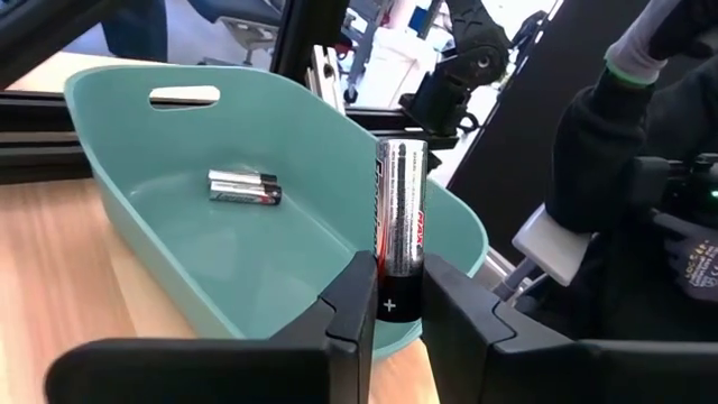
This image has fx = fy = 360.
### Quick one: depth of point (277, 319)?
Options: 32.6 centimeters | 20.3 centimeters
20.3 centimeters

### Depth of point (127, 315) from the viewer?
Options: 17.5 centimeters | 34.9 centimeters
17.5 centimeters

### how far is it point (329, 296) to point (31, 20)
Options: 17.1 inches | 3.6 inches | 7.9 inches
7.9 inches

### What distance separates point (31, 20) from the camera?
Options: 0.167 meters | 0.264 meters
0.167 meters

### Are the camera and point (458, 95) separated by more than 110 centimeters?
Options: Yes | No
No

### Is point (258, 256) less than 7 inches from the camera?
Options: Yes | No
No

